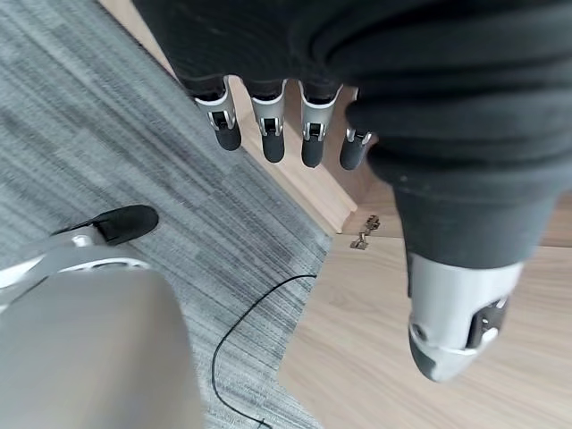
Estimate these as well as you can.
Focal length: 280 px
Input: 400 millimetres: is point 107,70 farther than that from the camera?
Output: Yes
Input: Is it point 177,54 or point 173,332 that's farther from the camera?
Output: point 173,332
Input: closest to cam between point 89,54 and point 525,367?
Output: point 525,367
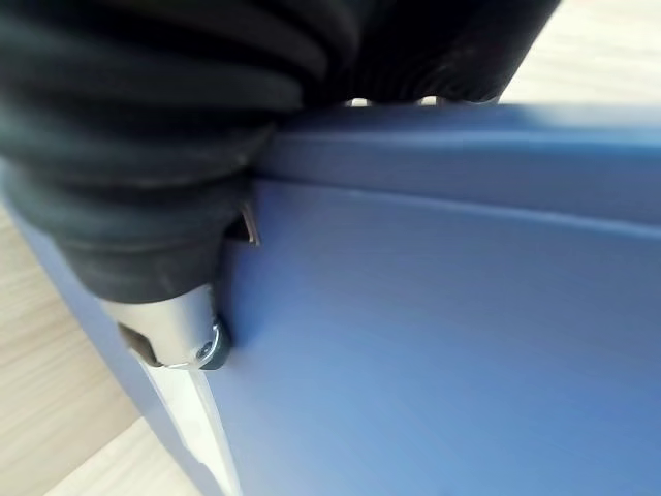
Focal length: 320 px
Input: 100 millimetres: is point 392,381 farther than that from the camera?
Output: No
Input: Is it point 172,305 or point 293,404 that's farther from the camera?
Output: point 293,404
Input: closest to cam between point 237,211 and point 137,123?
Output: point 137,123
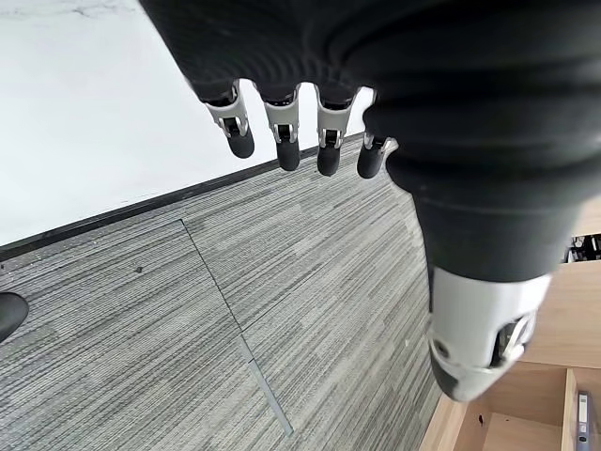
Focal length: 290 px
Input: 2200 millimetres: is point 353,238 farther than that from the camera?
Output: No
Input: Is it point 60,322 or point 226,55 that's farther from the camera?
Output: point 60,322
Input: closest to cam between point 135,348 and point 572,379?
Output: point 135,348
